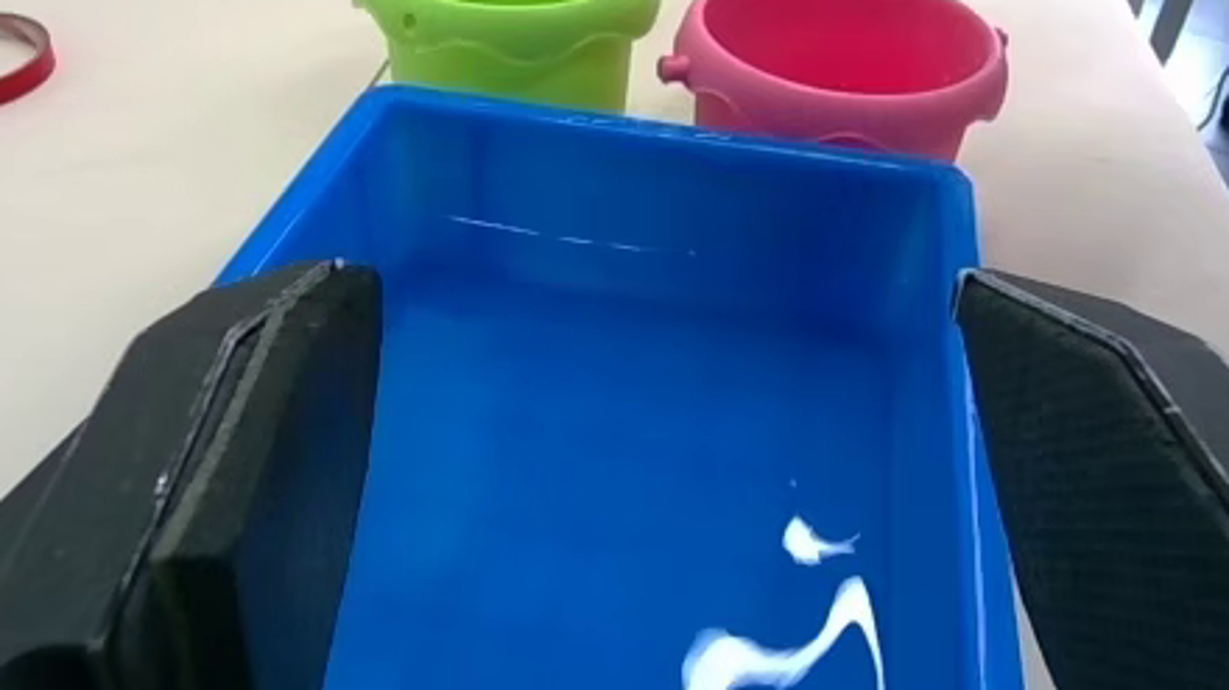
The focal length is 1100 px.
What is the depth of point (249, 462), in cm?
6.4
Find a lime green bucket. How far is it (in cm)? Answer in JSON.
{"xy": [548, 34], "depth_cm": 37.1}
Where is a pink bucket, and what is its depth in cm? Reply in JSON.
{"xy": [858, 57], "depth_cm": 41.4}
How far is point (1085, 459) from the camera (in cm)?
7.5
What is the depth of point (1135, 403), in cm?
6.9
